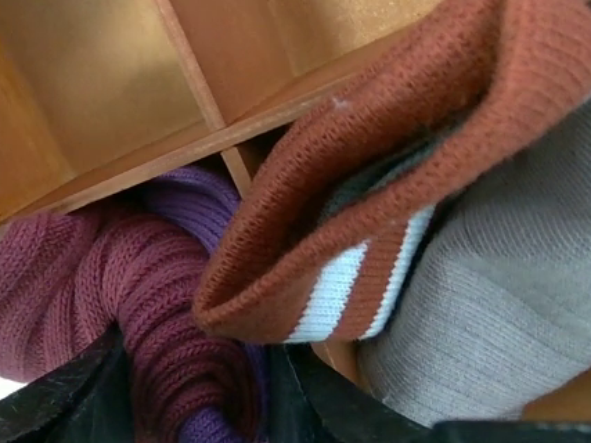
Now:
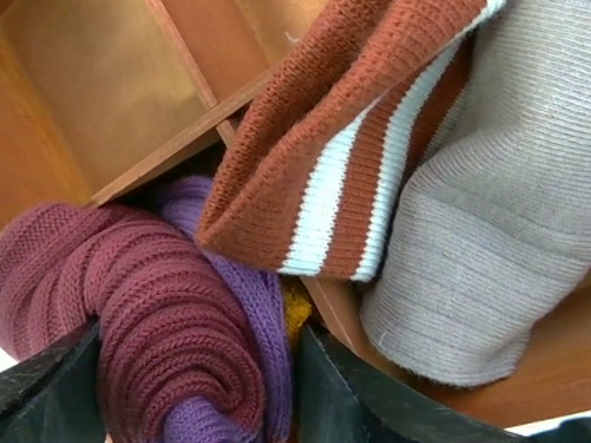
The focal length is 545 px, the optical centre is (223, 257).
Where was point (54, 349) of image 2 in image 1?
on the gripper
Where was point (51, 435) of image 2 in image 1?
on the gripper
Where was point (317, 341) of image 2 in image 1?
on the gripper
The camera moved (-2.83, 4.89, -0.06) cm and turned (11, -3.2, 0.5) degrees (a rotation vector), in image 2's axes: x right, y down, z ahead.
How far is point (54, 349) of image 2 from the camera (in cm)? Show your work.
Match in image 1: it moves with the camera, so can't triangulate
Depth by eye ≈ 11.1 cm
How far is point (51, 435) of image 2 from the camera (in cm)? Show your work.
Match in image 1: it moves with the camera, so can't triangulate
Depth by eye ≈ 9.4 cm
